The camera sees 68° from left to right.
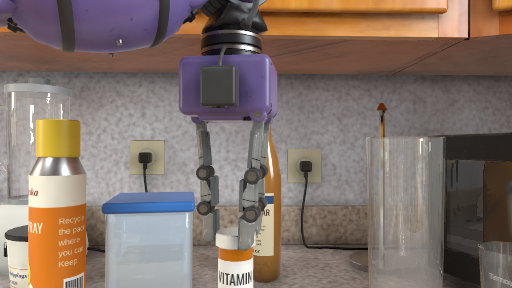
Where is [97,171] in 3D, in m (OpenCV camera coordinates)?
(-0.380, 0.066, 0.904)

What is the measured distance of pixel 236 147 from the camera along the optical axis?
3.003ft

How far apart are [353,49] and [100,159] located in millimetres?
628

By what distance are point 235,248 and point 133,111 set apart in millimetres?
630

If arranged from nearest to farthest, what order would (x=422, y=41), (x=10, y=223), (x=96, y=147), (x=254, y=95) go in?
(x=254, y=95) → (x=422, y=41) → (x=10, y=223) → (x=96, y=147)

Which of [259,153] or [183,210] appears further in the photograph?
[183,210]

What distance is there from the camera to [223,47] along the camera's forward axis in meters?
0.355

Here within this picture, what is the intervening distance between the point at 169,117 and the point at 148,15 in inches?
24.19

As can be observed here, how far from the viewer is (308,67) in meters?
0.847

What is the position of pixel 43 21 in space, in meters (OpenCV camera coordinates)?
(-0.160, -0.092, 0.283)

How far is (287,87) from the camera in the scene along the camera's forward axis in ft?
3.020

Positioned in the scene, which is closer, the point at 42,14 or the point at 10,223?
the point at 42,14

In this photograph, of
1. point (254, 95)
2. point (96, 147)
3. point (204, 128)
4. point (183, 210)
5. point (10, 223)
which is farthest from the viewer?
point (96, 147)

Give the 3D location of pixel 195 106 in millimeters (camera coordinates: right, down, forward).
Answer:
(-57, -35, 356)

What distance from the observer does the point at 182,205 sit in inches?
22.68

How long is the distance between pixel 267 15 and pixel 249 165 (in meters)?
0.340

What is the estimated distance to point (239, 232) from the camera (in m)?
0.353

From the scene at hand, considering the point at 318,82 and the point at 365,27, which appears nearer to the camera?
the point at 365,27

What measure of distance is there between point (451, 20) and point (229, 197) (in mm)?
588

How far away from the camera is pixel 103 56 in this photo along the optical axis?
0.749 m

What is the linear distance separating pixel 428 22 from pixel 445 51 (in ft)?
0.402

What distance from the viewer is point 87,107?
0.905m

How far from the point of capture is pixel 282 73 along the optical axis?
91.7 centimetres
